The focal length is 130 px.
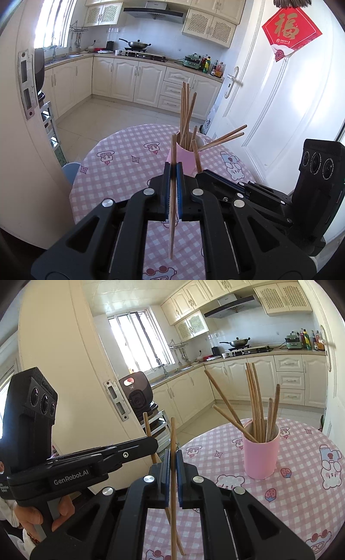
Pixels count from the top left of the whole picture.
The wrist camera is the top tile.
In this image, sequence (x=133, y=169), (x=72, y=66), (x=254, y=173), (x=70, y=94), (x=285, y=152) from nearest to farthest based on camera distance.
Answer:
1. (x=133, y=169)
2. (x=285, y=152)
3. (x=254, y=173)
4. (x=72, y=66)
5. (x=70, y=94)

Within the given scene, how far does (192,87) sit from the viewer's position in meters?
1.79

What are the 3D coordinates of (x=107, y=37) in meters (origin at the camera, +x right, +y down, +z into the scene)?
(-1.240, -1.768, 1.766)

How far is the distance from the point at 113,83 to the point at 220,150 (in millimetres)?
1917

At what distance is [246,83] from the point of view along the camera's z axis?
67.4 cm

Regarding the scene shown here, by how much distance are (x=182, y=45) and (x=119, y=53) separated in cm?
101.5

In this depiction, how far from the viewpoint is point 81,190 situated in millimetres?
234

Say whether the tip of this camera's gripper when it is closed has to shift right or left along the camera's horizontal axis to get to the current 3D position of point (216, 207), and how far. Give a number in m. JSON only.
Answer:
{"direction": "right", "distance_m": 0.024}

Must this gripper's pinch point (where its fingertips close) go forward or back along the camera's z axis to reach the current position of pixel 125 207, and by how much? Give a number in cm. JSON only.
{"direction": "back", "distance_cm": 6.1}

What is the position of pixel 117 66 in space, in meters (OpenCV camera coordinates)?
(-0.825, -0.970, 1.651)

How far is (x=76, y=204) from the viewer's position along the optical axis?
20.2cm

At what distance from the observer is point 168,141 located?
1.521ft

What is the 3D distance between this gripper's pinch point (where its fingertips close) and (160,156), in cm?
27.1

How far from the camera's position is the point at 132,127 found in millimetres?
475

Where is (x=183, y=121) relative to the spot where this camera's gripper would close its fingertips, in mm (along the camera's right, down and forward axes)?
(27, -63, 208)

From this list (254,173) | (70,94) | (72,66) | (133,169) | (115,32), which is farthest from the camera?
(115,32)

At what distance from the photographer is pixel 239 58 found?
28.74 inches

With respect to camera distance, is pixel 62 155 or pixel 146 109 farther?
pixel 146 109

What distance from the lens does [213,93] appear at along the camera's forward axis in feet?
5.92

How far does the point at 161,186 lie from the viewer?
85mm

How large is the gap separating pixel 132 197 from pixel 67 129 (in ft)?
5.62

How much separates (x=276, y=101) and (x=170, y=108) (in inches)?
65.09

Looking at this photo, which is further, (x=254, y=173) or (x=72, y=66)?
(x=72, y=66)

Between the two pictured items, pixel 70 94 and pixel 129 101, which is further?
pixel 129 101

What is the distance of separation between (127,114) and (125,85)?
463mm

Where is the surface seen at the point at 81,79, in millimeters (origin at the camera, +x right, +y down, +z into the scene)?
(-1334, -774, 1466)

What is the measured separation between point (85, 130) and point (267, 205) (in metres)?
1.67
